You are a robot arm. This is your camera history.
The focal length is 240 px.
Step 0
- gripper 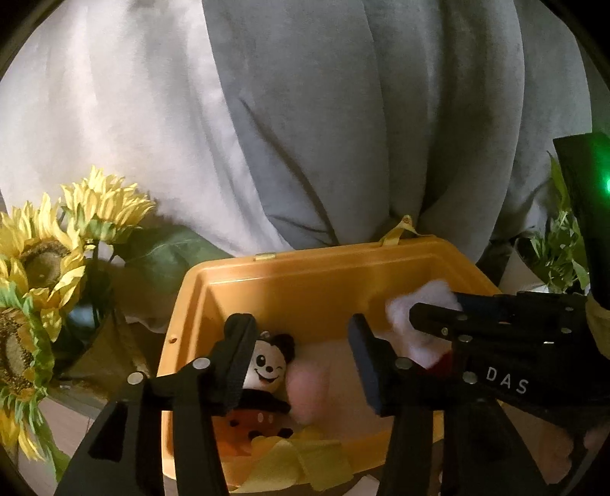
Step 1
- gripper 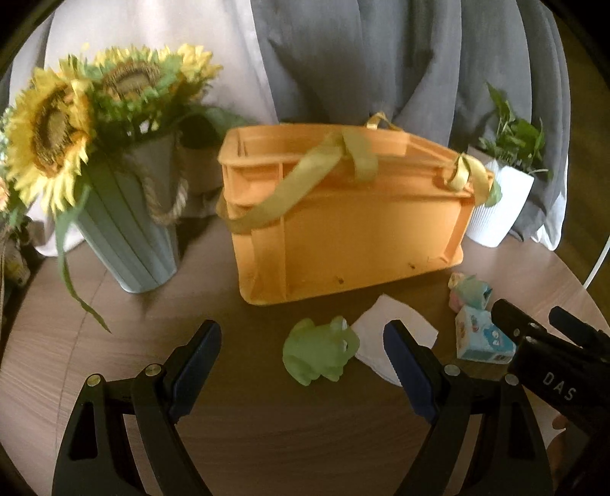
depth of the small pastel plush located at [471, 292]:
0.19m.
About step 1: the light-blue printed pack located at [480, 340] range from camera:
0.16m.
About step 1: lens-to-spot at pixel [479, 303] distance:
0.18m.
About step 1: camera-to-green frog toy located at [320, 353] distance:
0.15m.
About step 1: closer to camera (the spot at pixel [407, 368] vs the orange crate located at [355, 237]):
The spot at pixel [407, 368].
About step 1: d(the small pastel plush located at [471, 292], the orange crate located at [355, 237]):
0.14m.
